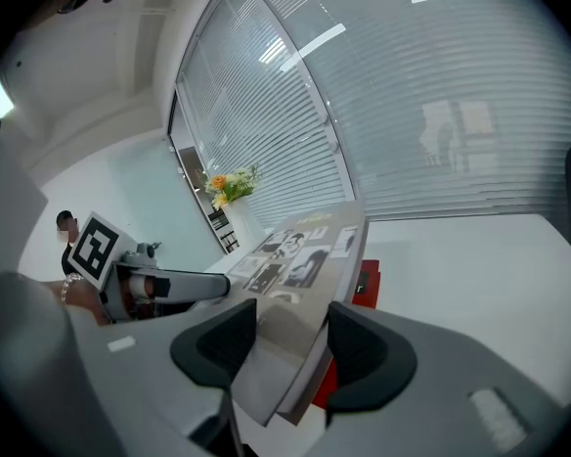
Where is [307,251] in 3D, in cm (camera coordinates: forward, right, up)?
(12.9, 1.9, -2.0)

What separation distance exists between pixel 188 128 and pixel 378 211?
155.1 centimetres

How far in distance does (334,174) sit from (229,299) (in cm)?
49.7

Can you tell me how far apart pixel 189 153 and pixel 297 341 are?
2437 millimetres

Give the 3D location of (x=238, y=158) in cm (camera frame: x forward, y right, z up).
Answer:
(79.8, -27.9, 41.1)

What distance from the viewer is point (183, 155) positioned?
170.1 centimetres

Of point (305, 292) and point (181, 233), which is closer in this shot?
point (305, 292)

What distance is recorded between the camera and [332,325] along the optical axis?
7.6cm

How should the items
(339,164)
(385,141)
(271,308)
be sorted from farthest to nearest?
(339,164), (385,141), (271,308)

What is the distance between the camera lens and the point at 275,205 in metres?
0.78

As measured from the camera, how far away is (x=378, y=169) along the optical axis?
39.0 centimetres

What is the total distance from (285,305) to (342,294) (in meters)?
0.04

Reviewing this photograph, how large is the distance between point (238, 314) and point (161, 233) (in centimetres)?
210.9

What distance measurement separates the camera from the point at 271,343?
8.3 centimetres

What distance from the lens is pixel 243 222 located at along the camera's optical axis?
388 millimetres

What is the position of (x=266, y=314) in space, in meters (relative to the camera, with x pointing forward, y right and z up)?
(0.103, -0.015, -0.065)

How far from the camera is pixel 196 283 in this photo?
132mm

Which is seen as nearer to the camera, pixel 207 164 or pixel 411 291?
pixel 411 291

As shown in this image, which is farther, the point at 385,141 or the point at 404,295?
the point at 385,141

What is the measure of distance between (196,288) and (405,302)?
0.987ft

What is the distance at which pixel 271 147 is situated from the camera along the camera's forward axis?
0.61m

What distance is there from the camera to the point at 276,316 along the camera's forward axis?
3.87 inches

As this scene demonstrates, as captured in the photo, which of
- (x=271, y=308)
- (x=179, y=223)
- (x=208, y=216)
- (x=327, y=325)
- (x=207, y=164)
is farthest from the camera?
(x=208, y=216)
